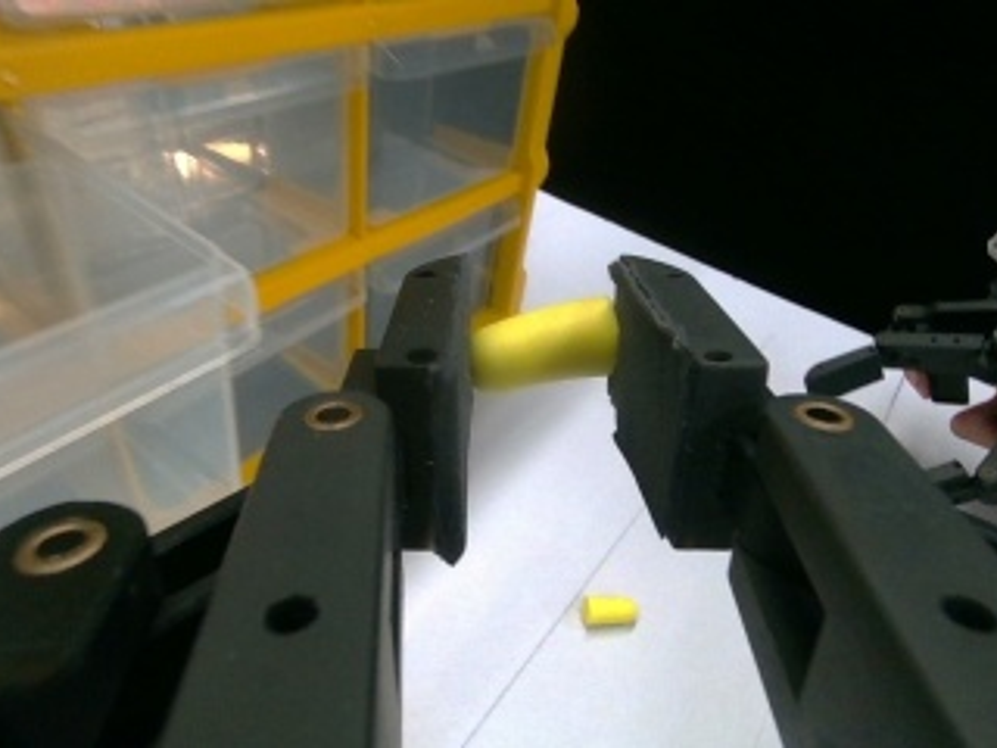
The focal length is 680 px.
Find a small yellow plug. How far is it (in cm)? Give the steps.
Position in the image: (543, 347)
Endpoints: (473, 353), (615, 333)
Apparent size = sqrt((615 - 473)**2 + (353 - 333)**2) = 143 px
True size ~ 2.2 cm
Depth = focal length * true size / apparent size = 680 * 2.2 / 143 = 10.5 cm
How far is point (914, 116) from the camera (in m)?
0.865
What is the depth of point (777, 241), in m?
1.027
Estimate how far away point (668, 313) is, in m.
0.092
